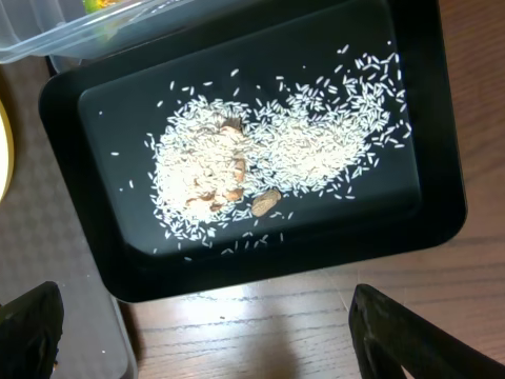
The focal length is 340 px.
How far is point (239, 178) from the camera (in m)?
0.28
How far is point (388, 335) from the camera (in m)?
0.08
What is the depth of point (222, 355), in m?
0.33
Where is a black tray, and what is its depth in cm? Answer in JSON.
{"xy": [283, 36], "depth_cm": 24.8}
